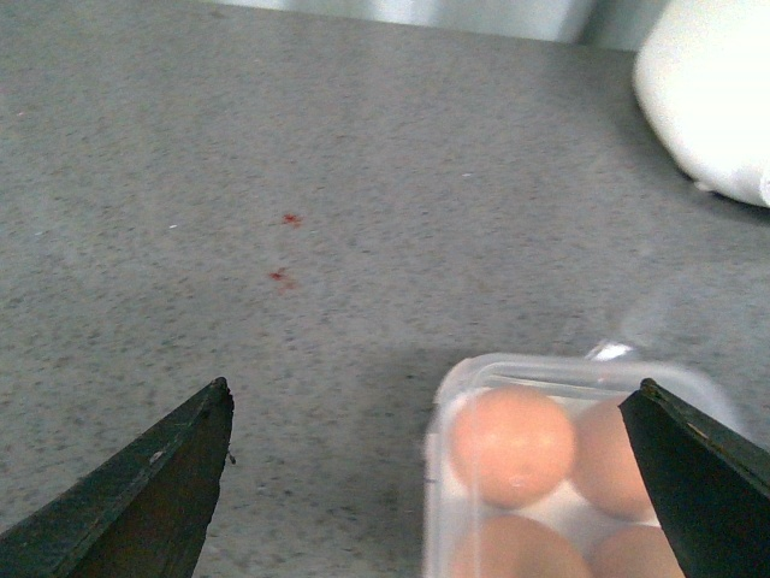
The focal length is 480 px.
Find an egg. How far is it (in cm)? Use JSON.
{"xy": [511, 436], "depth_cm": 15.1}
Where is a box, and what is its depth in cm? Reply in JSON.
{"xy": [560, 514], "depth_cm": 15.5}
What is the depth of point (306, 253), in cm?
26.5
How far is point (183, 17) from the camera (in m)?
0.425
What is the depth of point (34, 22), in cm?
39.0
